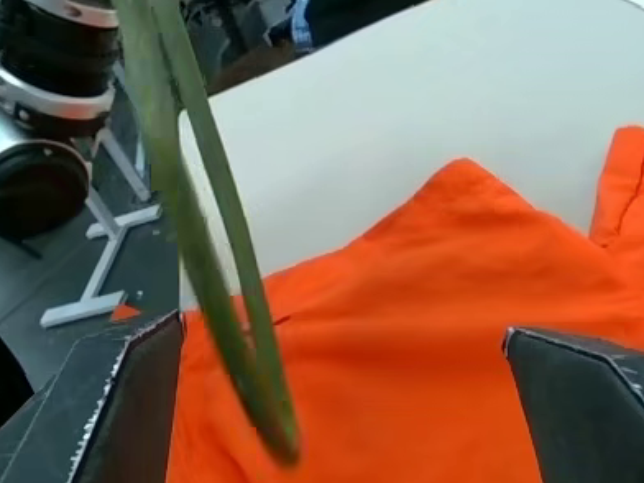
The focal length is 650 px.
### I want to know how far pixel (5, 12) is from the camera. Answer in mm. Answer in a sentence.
Pixel (5, 12) is at a depth of 315 millimetres.

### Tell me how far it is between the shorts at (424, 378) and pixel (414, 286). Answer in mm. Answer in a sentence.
The distance from the shorts at (424, 378) to pixel (414, 286) is 60 millimetres.

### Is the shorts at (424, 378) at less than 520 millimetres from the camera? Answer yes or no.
Yes

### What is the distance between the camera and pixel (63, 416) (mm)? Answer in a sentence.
Seen from the camera, pixel (63, 416) lies at a depth of 64 millimetres.

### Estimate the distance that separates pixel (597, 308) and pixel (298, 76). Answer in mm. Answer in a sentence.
Pixel (298, 76) lies at a distance from pixel (597, 308) of about 439 millimetres.

